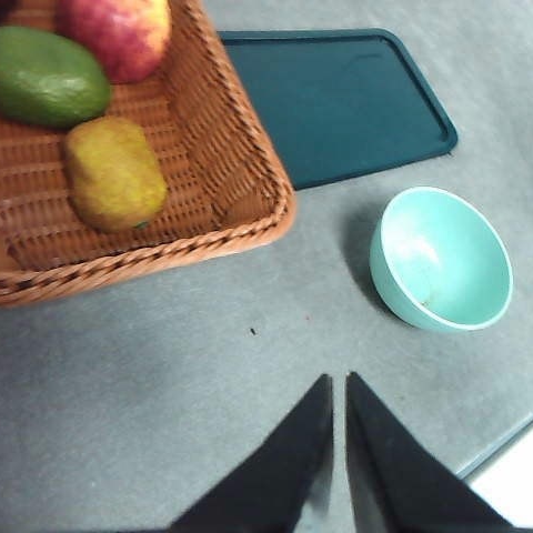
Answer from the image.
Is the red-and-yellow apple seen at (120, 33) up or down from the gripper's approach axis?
To aim directly at the red-and-yellow apple seen at (120, 33), the end effector must shift, in its own frame, up.
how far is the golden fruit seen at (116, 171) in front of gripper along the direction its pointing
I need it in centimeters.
The golden fruit seen at (116, 171) is 18.8 cm ahead.
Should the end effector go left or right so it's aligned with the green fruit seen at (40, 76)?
For the green fruit seen at (40, 76), it's left.
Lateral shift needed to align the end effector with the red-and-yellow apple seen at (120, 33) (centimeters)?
Roughly 14.0 cm left for the red-and-yellow apple seen at (120, 33).
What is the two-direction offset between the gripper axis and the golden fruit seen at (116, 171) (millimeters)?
To center the golden fruit seen at (116, 171) on the tool axis, the gripper moves 131 mm left and 20 mm up.
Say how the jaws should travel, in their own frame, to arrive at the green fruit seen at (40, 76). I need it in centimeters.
In the end effector's own frame, reaching the green fruit seen at (40, 76) takes a move of 17.5 cm left, 7.2 cm up and 20.8 cm forward.
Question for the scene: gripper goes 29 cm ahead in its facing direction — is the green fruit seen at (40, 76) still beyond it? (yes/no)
no
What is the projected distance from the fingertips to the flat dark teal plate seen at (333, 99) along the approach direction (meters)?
0.400 m along the approach axis.
